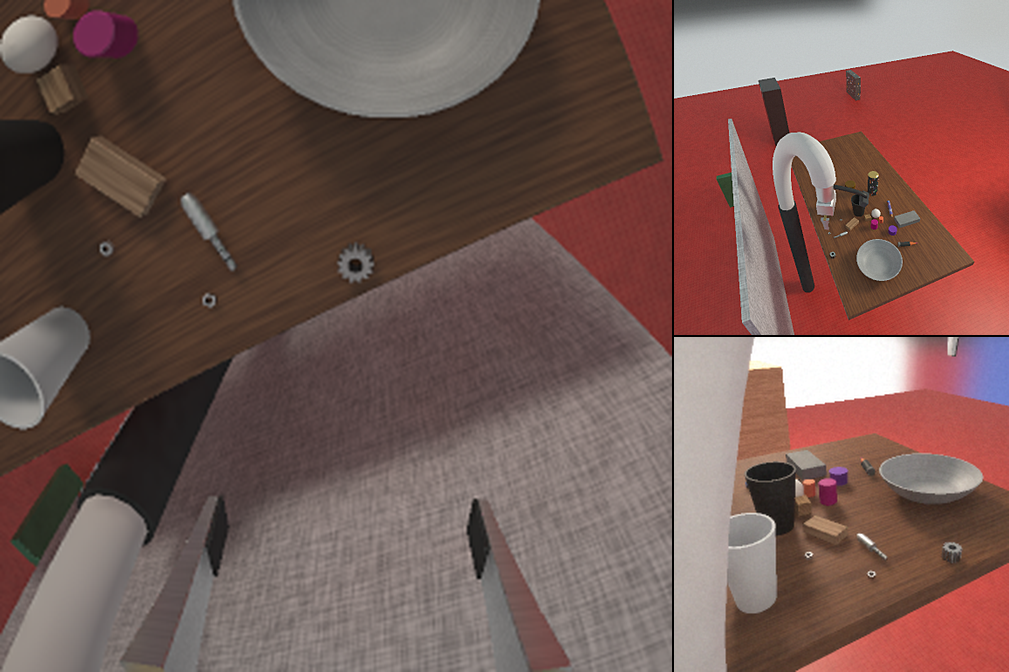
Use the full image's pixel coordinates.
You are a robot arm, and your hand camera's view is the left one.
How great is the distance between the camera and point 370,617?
449 mm

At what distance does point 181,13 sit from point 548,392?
54.0 centimetres

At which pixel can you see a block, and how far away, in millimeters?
(120, 176), 344 millimeters

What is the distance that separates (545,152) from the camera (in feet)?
1.090

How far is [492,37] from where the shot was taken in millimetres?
280

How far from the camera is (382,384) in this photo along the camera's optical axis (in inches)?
31.83

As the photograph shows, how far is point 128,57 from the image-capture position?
31.9cm

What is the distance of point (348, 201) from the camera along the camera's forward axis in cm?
36.0

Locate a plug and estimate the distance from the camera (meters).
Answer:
[206, 226], 0.361 meters

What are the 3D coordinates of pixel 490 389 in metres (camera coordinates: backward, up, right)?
(-0.657, -0.068, 0.197)

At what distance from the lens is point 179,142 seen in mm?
347

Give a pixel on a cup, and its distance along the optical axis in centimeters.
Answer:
[45,362], 34.5 centimeters

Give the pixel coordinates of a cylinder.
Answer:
(106, 35)

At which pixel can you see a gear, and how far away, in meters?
[356,267], 0.375 meters

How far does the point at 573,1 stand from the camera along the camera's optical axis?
282 mm

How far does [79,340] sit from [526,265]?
0.756 meters

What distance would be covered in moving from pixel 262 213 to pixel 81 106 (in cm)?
16.2

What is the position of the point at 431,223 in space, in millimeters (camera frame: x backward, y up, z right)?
(-363, 79, 67)
